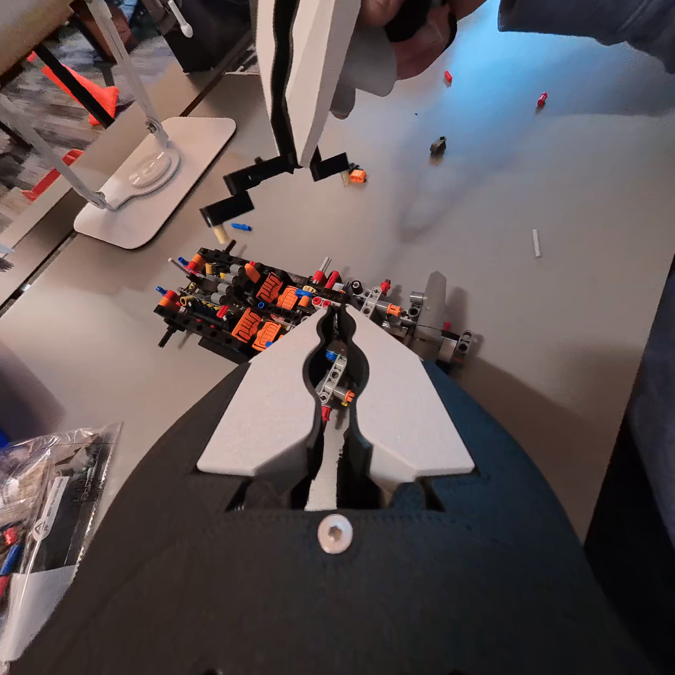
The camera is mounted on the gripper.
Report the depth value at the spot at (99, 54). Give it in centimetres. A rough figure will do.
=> About 326 centimetres.
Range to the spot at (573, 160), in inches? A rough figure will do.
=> About 9 inches.
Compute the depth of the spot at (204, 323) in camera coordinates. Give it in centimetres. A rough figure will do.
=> About 22 centimetres.
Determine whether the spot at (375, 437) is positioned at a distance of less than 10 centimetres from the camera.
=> Yes.
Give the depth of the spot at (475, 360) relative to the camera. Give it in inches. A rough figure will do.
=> About 7 inches.
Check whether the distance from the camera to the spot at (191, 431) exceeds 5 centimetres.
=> Yes.
